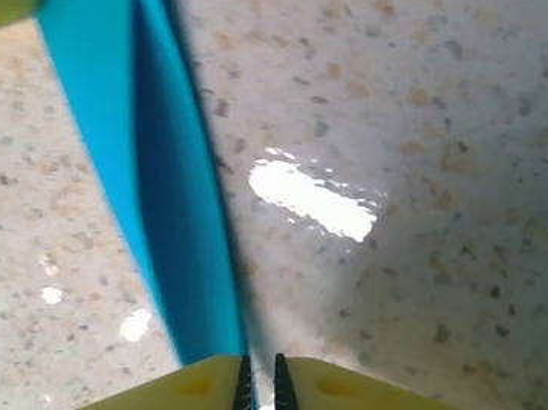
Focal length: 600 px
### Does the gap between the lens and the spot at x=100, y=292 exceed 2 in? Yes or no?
Yes

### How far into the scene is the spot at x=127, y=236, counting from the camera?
Maybe 12.8 cm.

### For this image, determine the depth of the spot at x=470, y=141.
It's roughly 7.9 cm from the lens.

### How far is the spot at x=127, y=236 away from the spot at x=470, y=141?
roughly 7.6 cm

